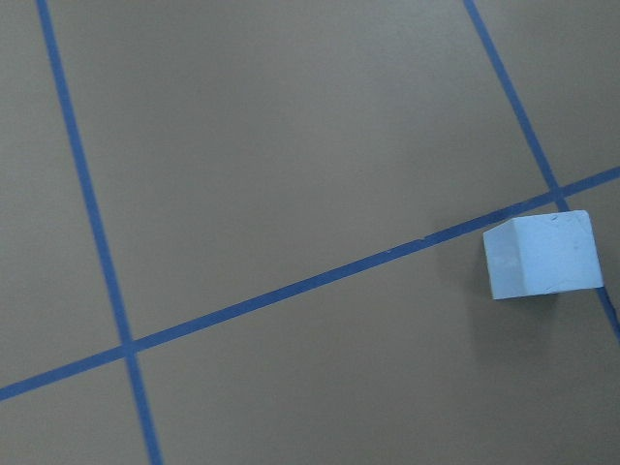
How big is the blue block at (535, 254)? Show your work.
True span ≈ 8.5 cm
Edges: (487, 261), (595, 247)
Span in the image = √((595 − 487)² + (261 − 247)²) = 109 px
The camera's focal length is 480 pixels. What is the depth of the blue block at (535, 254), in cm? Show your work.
Distance = focal length × true span / span in the image = 480 × 8.5 / 109 = 37.4 cm
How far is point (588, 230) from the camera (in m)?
0.36
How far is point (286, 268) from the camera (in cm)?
41.5
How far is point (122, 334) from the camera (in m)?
0.40
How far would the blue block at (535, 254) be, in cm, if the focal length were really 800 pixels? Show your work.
Distance = focal length × true span / span in the image = 800 × 8.5 / 109 = 62.4 cm
